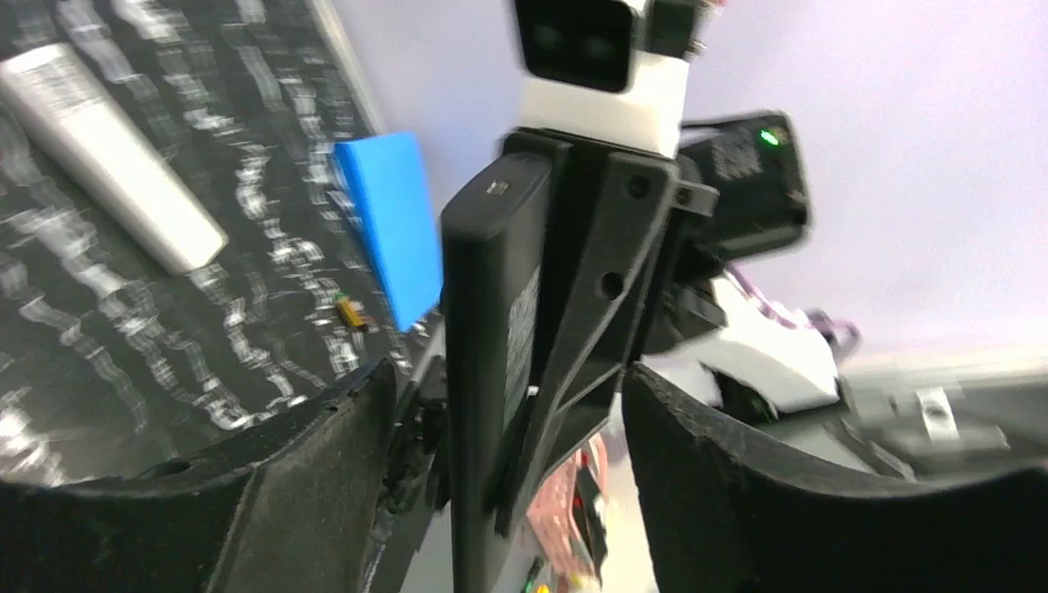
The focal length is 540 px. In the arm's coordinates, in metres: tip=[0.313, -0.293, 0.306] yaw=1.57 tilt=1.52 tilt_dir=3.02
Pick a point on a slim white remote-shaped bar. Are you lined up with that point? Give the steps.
Slim white remote-shaped bar: pixel (78, 124)
Where the gripper would land if lowered vertically: left of the picture
Offset right in the picture ≈ -0.027 m, after correcting for the viewing angle (in raw pixels, the point is right of the landing spot)
Offset up in the picture ≈ 0.189 m
Picture right, in the arm's axes = (cos(yaw), sin(yaw)) = (cos(1.57), sin(1.57)) = (0.001, 1.000)
Picture up, in the arm's axes = (-sin(yaw), cos(yaw)) = (-1.000, 0.001)
Move = offset right * picture right + offset up * picture up = -0.027 * (0.001, 1.000) + 0.189 * (-1.000, 0.001) = (-0.189, -0.027) m
New position = tip + move = (0.313, -0.293) + (-0.189, -0.027) = (0.124, -0.320) m
Length of the move = sqrt((-0.189)^2 + (-0.027)^2) = 0.191 m
Lined up (within 0.02 m)? 0.191 >= 0.02, so no
